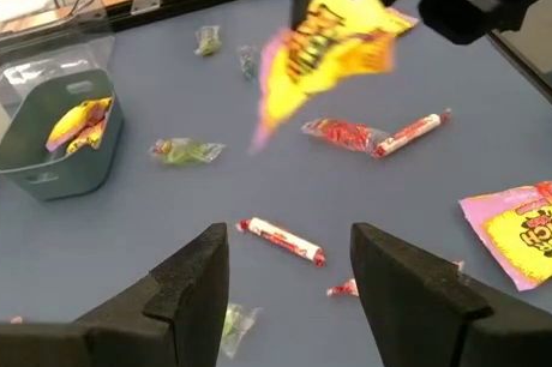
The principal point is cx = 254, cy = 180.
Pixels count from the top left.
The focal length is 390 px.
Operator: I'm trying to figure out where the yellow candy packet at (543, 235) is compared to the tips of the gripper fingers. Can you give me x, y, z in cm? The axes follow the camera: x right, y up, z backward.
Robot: [18.5, -1.8, -15.0]
